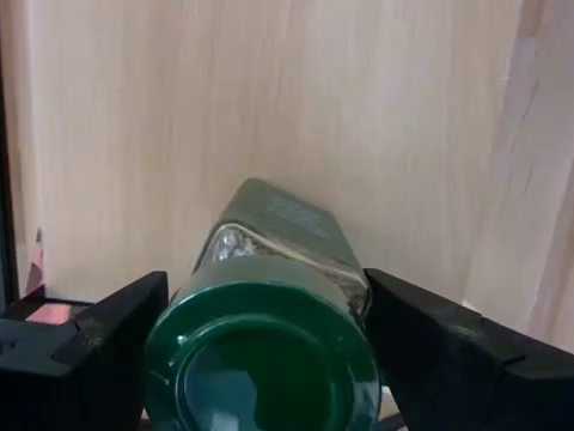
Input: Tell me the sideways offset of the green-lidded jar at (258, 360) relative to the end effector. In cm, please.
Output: 0.5 centimetres to the left
